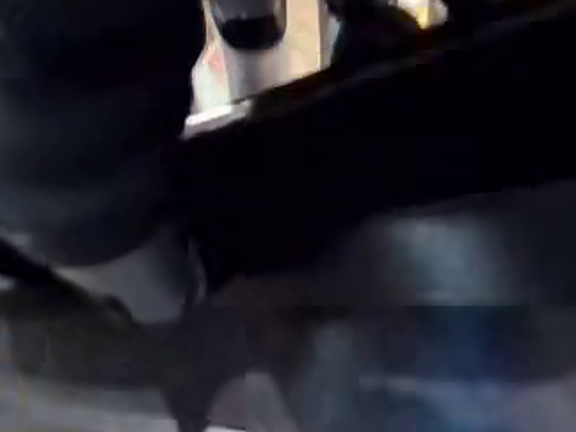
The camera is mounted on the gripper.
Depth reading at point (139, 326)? It's roughly 12.3 cm from the lens.
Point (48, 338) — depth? It's roughly 13.8 cm from the lens.
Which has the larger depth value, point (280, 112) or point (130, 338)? The farther one is point (130, 338).
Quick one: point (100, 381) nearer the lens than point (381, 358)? no
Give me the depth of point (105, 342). Looks like 12.9 cm.
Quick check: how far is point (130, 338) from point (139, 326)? Roughly 0.4 cm.
